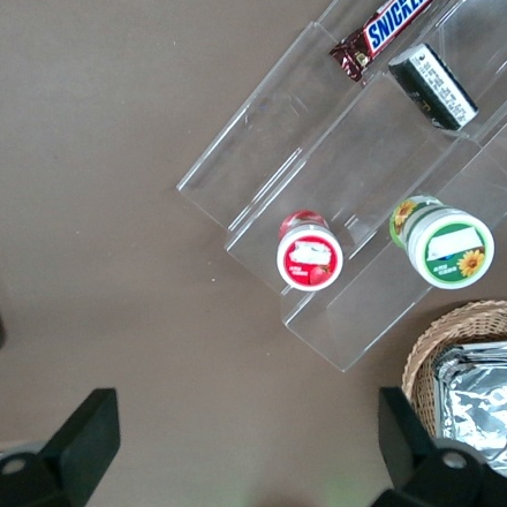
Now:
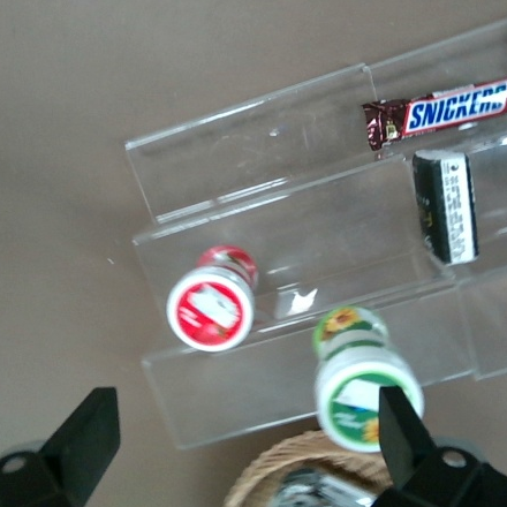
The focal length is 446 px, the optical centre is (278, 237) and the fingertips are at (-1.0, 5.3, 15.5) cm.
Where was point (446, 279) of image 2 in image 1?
[463, 140]
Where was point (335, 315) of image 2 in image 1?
[397, 211]
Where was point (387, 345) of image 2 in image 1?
[444, 207]
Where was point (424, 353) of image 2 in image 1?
[479, 203]
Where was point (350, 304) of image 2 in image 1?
[404, 199]
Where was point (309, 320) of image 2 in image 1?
[380, 229]
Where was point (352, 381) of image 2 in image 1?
[431, 240]
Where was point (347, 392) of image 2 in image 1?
[432, 250]
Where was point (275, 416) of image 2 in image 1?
[398, 310]
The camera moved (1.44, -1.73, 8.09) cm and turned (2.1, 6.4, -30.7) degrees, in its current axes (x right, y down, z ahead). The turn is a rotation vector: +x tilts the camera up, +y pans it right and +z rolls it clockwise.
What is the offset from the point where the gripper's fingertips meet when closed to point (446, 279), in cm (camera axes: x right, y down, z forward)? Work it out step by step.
In image 1: (463, 140)
Lens distortion: small
Without the rotation = (463, 140) rotated by (-2.1, -6.4, 30.7) degrees = (427, 250)
Parallax in y = 250 - 279 = -29 px
Pixels from centre = 250 - 237 = 13 px
Depth = (focal length × move down - pixels from centre × move ahead) / parallax = (446 × (-1.73) - 13 × 8.09) / (-29) = (-771.58 - 105.17) / (-29) = -876.75 / (-29) = 30.2 cm
Right of the camera = (x - centre x) × depth / focal length = (446 - 278) × 30.2 / 446 = 11.4 cm
Down from the camera = (y - centre y) × depth / focal length = (279 - 237) × 30.2 / 446 = 2.8 cm
From the fingertips = (right, down, depth) - fingertips = (11.4, 2.8, 30.2) - (-1.0, 5.3, 15.5) = (12.4, -2.5, 14.7) cm
Is that point where the fingertips would close? no
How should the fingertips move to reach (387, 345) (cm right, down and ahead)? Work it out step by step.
In image 1: (444, 207)
Lens distortion: small
Without the rotation = (444, 207) rotated by (-2.1, -6.4, 30.7) degrees = (380, 297)
Parallax in y = 297 - 345 = -48 px
Pixels from centre = 297 - 237 = 60 px
Depth = (focal length × move down - pixels from centre × move ahead) / parallax = (446 × (-1.73) - 60 × 8.09) / (-48) = (-771.58 - 485.4) / (-48) = -1256.98 / (-48) = 26.2 cm
Right of the camera = (x - centre x) × depth / focal length = (387 - 278) × 26.2 / 446 = 6.4 cm
Down from the camera = (y - centre y) × depth / focal length = (345 - 237) × 26.2 / 446 = 6.3 cm
From the fingertips = (right, down, depth) - fingertips = (6.4, 6.3, 26.2) - (-1.0, 5.3, 15.5) = (7.4, 1.0, 10.7) cm
Is that point where the fingertips would close? no
